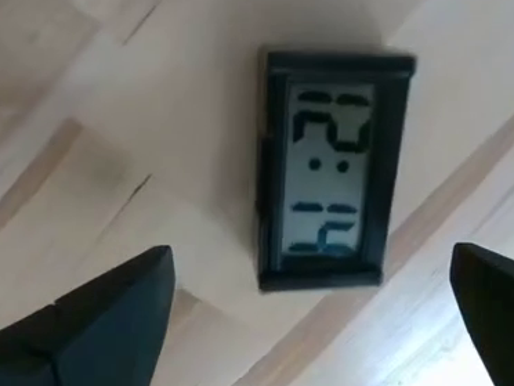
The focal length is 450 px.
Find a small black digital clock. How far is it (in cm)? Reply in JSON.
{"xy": [329, 172], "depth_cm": 11.0}
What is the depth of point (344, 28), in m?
0.110
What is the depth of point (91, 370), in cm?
6.8
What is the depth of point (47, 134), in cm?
10.6
